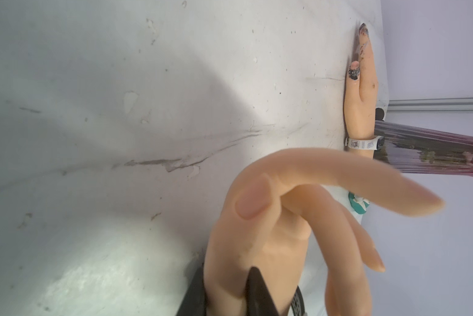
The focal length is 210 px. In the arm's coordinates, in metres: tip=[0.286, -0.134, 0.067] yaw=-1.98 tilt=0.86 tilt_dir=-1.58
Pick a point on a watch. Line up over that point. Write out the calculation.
Watch: pixel (373, 144)
Going straight down, the gripper lands at: (168, 237)
Offset right in the picture ≈ 0.358 m
Offset up in the picture ≈ 0.036 m
Picture right, in the arm's axes = (cos(yaw), sin(yaw)) = (cos(-1.98), sin(-1.98)) = (-0.398, -0.917)
Picture up, in the arm's axes = (-sin(yaw), cos(yaw)) = (0.917, -0.398)
Move = offset right × picture right + offset up × picture up = 0.358 × (-0.398, -0.917) + 0.036 × (0.917, -0.398) = (-0.109, -0.343) m
New position = tip + move = (0.286, -0.134) + (-0.109, -0.343) = (0.177, -0.477) m
Distance to move = √((-0.109)² + (-0.343)²) = 0.360 m
Lined up before moving (within 0.02 m)? 0.360 ≥ 0.02, so no
